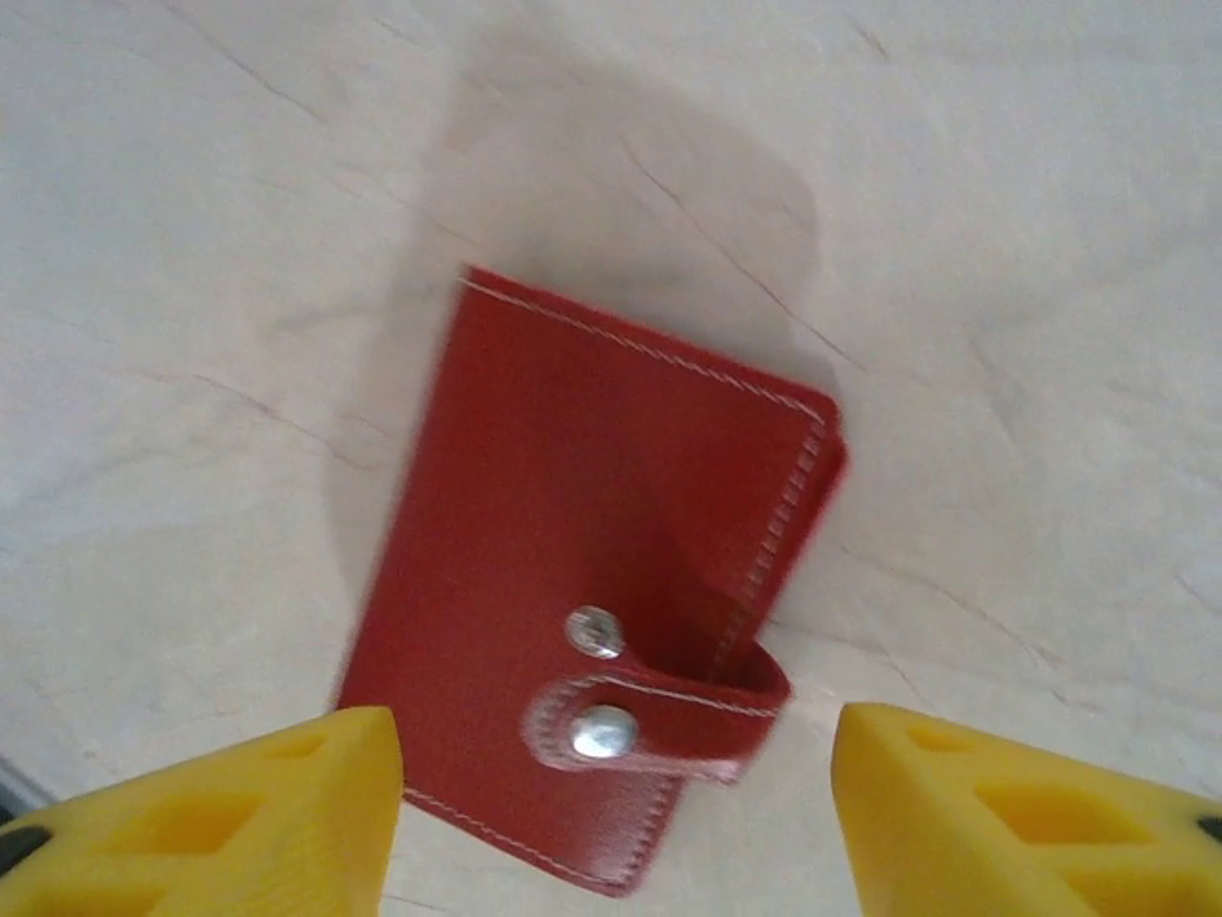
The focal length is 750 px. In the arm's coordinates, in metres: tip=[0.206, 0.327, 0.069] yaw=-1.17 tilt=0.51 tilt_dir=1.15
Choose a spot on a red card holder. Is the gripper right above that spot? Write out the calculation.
Red card holder: pixel (617, 491)
Spot straight below the gripper: (692, 645)
Error right in the picture ≈ -0.013 m
Error up in the picture ≈ 0.026 m
Picture right, in the arm's axes = (cos(yaw), sin(yaw)) = (cos(-1.17), sin(-1.17)) = (0.390, -0.921)
Picture up, in the arm's axes = (-sin(yaw), cos(yaw)) = (0.921, 0.390)
Move = error right × picture right + error up × picture up = -0.013 × (0.390, -0.921) + 0.026 × (0.921, 0.390) = (0.019, 0.022) m
Target = tip + move = (0.206, 0.327) + (0.019, 0.022) = (0.225, 0.349) m
Length of the move = √(0.019² + 0.022²) = 0.029 m
Lined up (within 0.02 m)? 0.029 ≥ 0.02, so no
